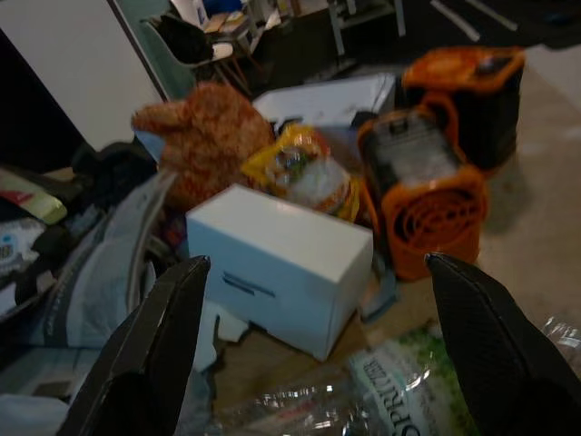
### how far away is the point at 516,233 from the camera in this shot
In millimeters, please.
Approximately 220 mm.

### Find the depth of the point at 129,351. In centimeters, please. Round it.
Approximately 7 cm.

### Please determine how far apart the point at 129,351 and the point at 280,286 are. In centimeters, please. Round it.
Approximately 12 cm.

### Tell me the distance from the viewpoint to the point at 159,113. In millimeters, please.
Approximately 327 mm.

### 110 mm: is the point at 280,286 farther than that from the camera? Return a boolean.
True

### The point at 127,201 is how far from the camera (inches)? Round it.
Approximately 11 in.

